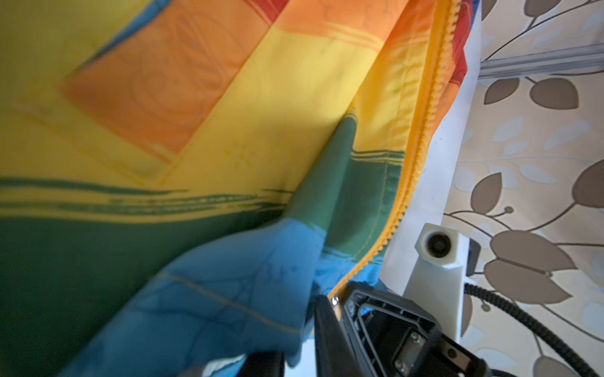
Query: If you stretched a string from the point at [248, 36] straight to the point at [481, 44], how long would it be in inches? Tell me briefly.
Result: Around 29.2 inches, point to point.
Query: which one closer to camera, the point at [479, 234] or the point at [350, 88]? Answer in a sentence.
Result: Pretty sure it's the point at [350, 88].
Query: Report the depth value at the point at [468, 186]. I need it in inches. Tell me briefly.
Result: 23.1 inches from the camera.
